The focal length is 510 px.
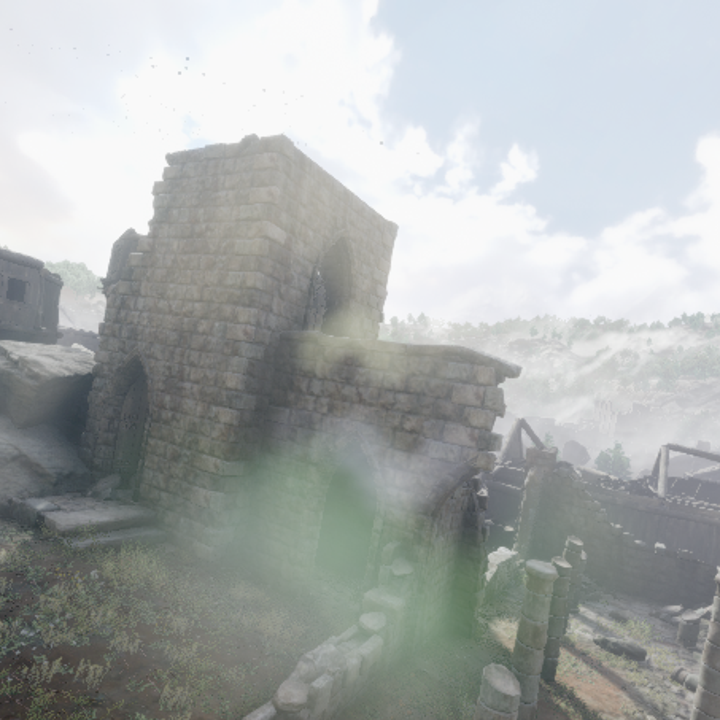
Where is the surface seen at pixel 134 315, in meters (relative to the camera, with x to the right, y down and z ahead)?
(-6.41, -1.23, 14.77)

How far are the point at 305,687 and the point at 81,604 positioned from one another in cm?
430

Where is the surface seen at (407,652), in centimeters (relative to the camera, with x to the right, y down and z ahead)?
(100, 618, 1031)

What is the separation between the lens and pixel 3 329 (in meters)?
22.3

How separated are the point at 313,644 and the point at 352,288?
9884mm

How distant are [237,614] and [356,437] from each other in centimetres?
438

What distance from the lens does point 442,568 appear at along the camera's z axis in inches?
473

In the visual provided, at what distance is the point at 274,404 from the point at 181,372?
258 centimetres

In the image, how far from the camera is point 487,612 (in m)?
16.3

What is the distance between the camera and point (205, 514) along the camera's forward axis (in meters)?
12.2

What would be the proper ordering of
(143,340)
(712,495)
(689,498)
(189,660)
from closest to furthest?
(189,660), (143,340), (689,498), (712,495)

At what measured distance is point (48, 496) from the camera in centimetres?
1317

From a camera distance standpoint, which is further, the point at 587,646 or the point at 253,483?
the point at 587,646

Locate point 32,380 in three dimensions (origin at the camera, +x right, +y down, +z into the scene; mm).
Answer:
(-9168, 611, 14494)

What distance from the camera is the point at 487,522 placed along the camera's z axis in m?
28.3

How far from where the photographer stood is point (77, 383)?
15.9 meters

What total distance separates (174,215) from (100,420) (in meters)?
6.20

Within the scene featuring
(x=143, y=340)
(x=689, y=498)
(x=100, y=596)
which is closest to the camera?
(x=100, y=596)

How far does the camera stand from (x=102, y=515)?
1220cm

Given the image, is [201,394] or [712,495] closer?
[201,394]

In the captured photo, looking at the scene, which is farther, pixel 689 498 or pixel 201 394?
pixel 689 498

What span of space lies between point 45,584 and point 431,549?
7306 millimetres

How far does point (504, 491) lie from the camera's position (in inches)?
1129
